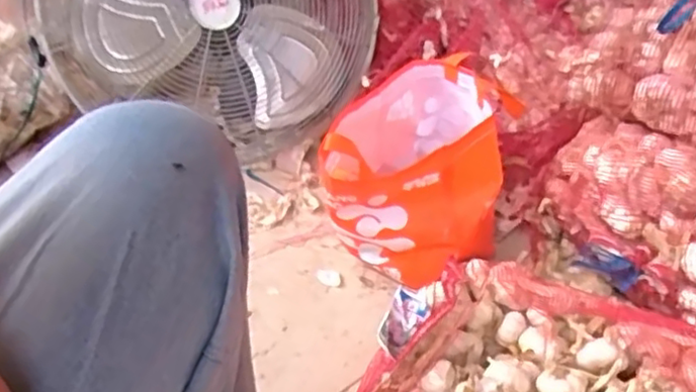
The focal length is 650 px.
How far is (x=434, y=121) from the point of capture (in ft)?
3.21

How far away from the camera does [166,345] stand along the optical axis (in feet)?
1.19

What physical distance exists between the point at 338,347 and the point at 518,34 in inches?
24.22

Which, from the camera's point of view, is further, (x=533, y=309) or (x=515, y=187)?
(x=515, y=187)

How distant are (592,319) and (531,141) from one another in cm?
35.9

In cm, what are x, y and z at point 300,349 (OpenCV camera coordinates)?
(-6.1, 20.0, 85.1)

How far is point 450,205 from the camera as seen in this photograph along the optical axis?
34.71 inches

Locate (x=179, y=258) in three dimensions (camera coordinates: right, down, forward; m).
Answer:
(-0.097, 0.036, 0.374)

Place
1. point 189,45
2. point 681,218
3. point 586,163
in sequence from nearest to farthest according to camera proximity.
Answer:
point 681,218
point 586,163
point 189,45

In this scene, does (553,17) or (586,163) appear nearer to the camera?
(586,163)

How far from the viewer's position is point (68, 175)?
363mm

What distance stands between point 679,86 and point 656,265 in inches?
8.33

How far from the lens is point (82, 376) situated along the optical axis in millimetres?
344

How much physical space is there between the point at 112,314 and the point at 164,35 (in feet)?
2.64

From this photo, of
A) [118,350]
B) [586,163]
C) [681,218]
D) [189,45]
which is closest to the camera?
[118,350]

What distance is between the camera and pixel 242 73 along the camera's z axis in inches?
44.49

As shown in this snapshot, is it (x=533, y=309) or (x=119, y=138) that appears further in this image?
(x=533, y=309)

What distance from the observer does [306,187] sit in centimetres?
111.4

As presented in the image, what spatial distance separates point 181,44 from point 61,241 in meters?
0.77

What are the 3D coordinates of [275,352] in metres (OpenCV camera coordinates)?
(-0.095, 0.205, 0.852)

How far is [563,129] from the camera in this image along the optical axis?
1000mm

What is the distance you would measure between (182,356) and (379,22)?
0.90 m

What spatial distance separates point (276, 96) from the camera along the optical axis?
45.09 inches
